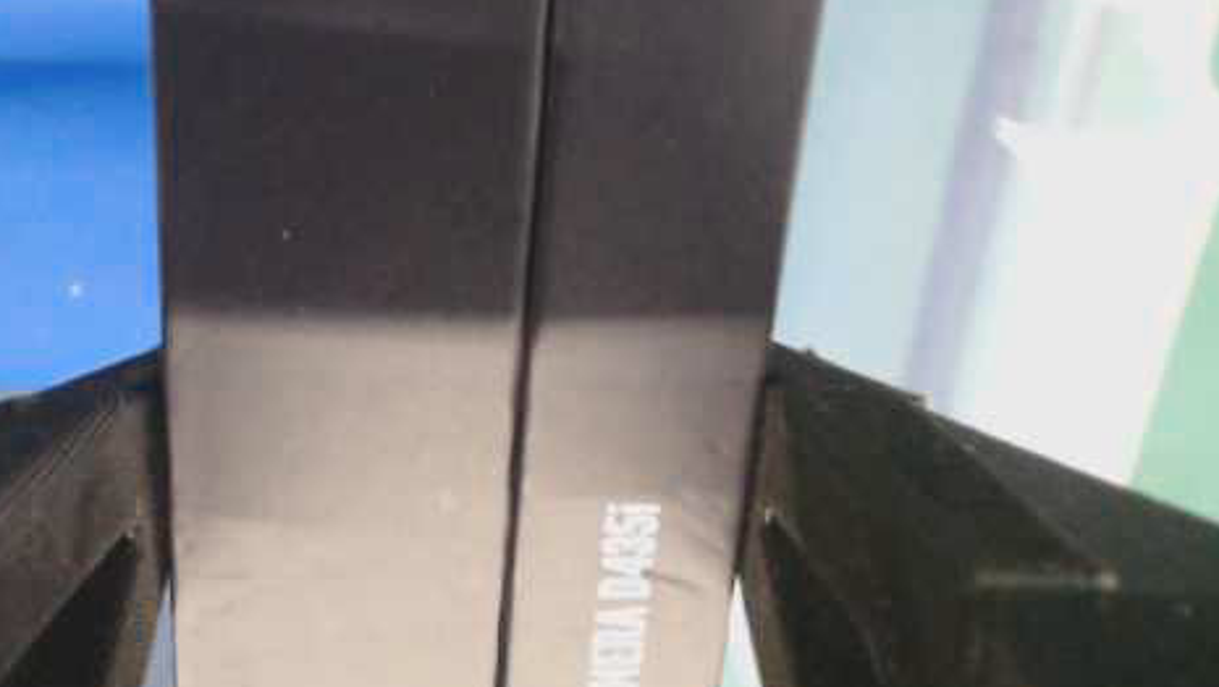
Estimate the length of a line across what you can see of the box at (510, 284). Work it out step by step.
Real span ≈ 5.0 cm
Edges: (163, 284), (777, 284)
Apparent span = 777 − 163 = 614 px
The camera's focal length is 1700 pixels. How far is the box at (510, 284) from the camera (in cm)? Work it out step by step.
Distance = focal length × real span / apparent span = 1700 × 5.0 / 614 = 13.8 cm
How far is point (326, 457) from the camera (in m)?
0.147
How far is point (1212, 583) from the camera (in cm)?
9.5
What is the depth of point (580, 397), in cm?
14.5
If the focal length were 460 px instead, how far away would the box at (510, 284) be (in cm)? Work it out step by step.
Distance = focal length × real span / apparent span = 460 × 5.0 / 614 = 3.7 cm
